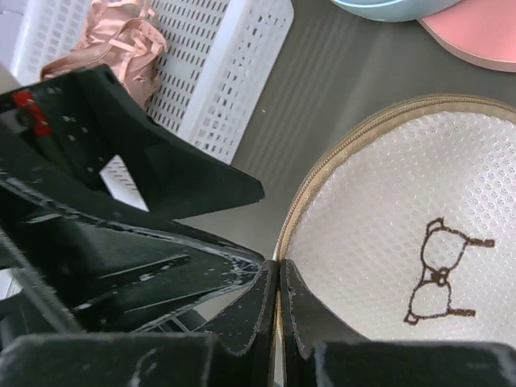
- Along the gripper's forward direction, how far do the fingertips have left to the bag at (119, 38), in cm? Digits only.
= 36.2
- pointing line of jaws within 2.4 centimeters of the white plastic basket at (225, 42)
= No.
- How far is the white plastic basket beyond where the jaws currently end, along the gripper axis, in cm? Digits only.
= 17.8
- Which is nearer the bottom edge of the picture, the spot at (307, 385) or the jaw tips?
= The spot at (307, 385).
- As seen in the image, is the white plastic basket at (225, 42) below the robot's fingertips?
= No.
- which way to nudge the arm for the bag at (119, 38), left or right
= left
